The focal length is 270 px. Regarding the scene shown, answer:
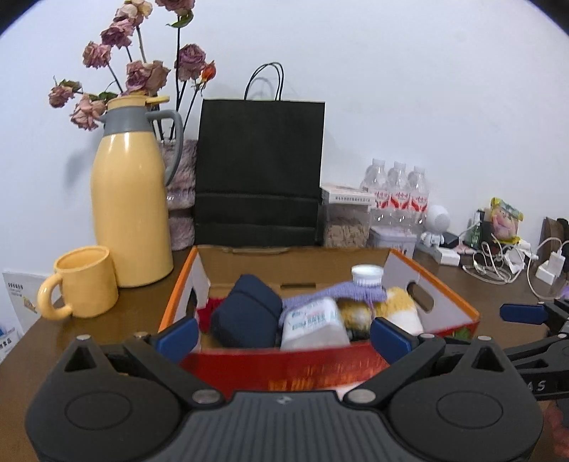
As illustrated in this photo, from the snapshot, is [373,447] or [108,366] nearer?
[373,447]

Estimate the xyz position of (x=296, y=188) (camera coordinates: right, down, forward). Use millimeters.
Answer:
(21, -136, 518)

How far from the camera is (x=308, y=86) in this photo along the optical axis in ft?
1.763

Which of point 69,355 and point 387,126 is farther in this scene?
point 387,126

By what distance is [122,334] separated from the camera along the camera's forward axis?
281 mm

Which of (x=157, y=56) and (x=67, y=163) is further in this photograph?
(x=67, y=163)

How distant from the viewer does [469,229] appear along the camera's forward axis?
2.290 feet

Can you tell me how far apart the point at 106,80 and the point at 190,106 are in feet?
0.945

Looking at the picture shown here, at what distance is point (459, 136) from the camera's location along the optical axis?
1.952 ft

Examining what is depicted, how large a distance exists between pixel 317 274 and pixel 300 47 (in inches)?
21.40

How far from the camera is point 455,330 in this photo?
0.733 ft

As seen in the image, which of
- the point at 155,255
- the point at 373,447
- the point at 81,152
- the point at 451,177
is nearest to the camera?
the point at 373,447

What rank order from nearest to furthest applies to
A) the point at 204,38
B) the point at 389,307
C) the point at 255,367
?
the point at 255,367 < the point at 389,307 < the point at 204,38

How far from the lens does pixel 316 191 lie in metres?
0.518

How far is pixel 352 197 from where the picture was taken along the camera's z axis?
48.5 centimetres

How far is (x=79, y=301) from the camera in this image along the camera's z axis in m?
0.281

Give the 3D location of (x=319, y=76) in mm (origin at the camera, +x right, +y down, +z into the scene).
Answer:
(81, -437, 528)

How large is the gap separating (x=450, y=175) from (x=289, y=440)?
0.815m

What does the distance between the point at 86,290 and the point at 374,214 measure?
1.993 feet

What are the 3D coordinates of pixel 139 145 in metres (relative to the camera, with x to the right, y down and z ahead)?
(-0.227, -0.173, 0.338)

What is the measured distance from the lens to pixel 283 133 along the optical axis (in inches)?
18.88

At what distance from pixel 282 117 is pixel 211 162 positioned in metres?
0.168

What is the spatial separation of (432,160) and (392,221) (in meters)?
0.230
